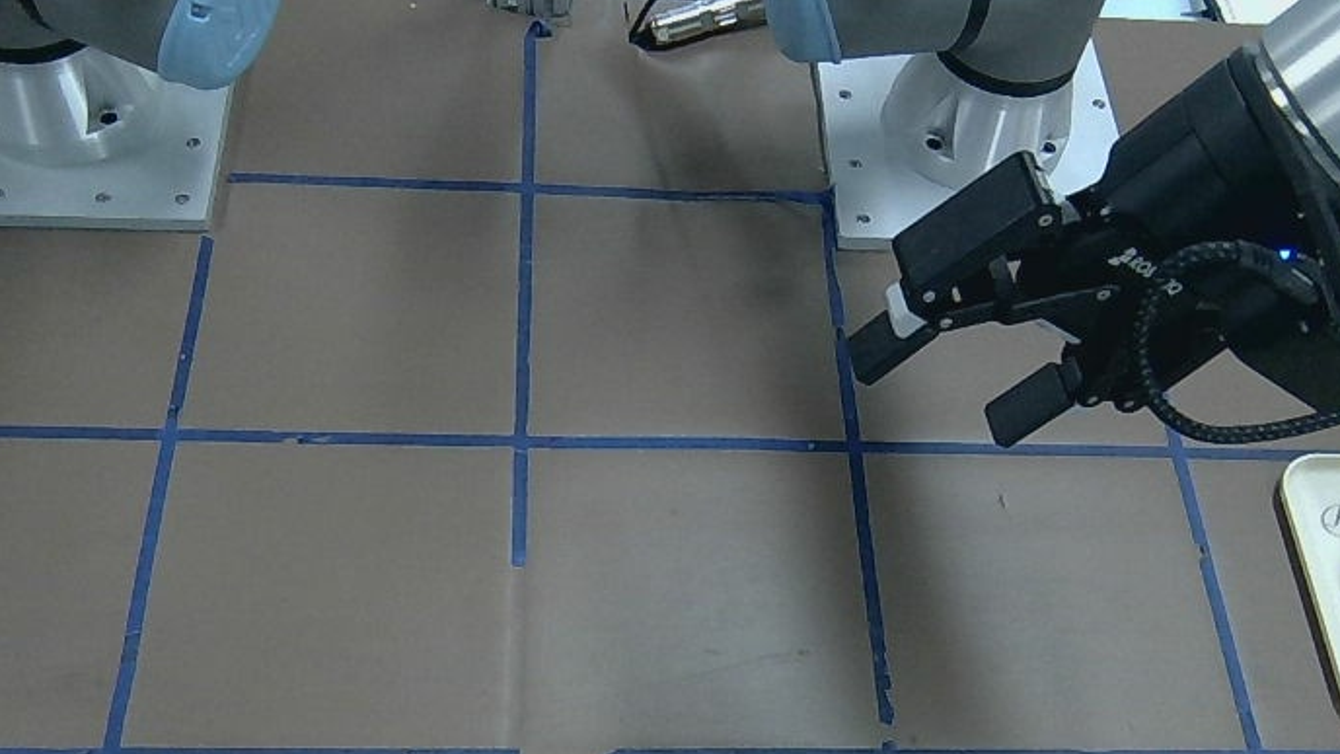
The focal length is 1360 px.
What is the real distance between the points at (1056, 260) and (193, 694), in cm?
60.3
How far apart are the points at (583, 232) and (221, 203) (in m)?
0.286
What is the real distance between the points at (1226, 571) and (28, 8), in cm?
91.1
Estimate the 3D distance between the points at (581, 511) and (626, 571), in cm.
5.7
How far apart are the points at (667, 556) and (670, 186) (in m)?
0.342
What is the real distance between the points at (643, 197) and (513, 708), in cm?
45.4
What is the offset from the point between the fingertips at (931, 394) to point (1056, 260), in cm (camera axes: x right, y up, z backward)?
2.7, 3.9, 7.8
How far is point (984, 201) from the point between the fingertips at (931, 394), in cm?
10.7
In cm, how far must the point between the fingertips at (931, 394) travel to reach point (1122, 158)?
12.7
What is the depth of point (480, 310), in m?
1.027
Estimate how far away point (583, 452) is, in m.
0.964
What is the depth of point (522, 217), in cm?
107.7
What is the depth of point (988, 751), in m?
0.868
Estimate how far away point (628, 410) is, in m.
0.987
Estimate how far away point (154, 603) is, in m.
0.896
